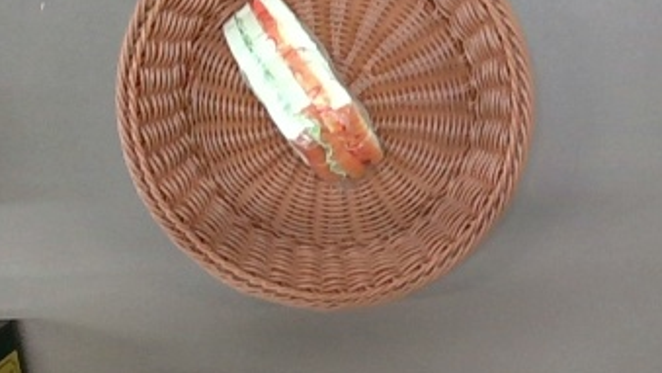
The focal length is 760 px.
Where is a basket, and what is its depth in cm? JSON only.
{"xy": [206, 215], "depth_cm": 57.5}
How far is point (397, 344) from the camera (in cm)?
63.9
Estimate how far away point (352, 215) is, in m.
0.599
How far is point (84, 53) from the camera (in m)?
0.578
